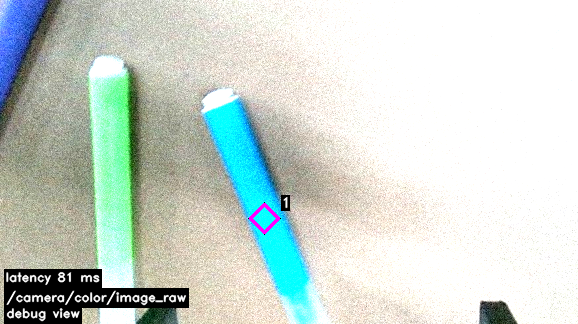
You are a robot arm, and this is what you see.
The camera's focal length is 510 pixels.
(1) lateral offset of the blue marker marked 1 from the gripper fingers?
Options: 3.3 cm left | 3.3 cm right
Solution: 3.3 cm left
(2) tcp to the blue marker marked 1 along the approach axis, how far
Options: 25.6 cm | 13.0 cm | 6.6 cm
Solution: 6.6 cm
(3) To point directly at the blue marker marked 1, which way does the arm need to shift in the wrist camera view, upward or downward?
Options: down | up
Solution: up
